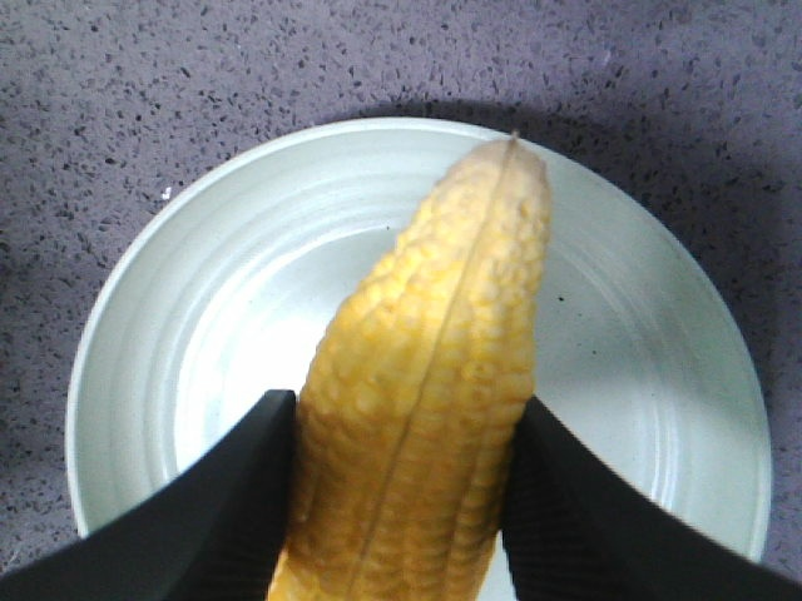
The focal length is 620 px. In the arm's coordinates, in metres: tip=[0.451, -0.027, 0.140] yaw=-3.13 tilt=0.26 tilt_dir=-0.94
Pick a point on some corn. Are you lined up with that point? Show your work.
Corn: at (419, 387)
Spot straight below the gripper: (400, 436)
Gap right in the picture: about 0.005 m
Gap up in the picture: about 0.018 m
Picture right, in the arm's axes = (cos(yaw), sin(yaw)) = (cos(-3.13), sin(-3.13)) = (-1.000, -0.012)
Picture up, in the arm's axes = (-sin(yaw), cos(yaw)) = (0.012, -1.000)
Move = gap right * picture right + gap up * picture up = 0.005 * (-1.000, -0.012) + 0.018 * (0.012, -1.000) = (-0.005, -0.018) m
New position = tip + move = (0.451, -0.027) + (-0.005, -0.018) = (0.446, -0.045) m
Distance to move = sqrt((-0.005)^2 + (-0.018)^2) = 0.019 m
Lined up (within 0.02 m)? 0.019 < 0.02, so yes
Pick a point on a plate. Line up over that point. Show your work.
Plate: at (213, 312)
Spot straight below the gripper: (400, 436)
Gap right in the picture: about -0.068 m
Gap up in the picture: about 0.007 m
Picture right, in the arm's axes = (cos(yaw), sin(yaw)) = (cos(-3.13), sin(-3.13)) = (-1.000, -0.012)
Picture up, in the arm's axes = (-sin(yaw), cos(yaw)) = (0.012, -1.000)
Move = gap right * picture right + gap up * picture up = -0.068 * (-1.000, -0.012) + 0.007 * (0.012, -1.000) = (0.068, -0.006) m
New position = tip + move = (0.451, -0.027) + (0.068, -0.006) = (0.519, -0.033) m
Distance to move = sqrt(0.068^2 + (-0.006)^2) = 0.068 m
Lined up before the move (within 0.02 m)? 0.068 >= 0.02, so no
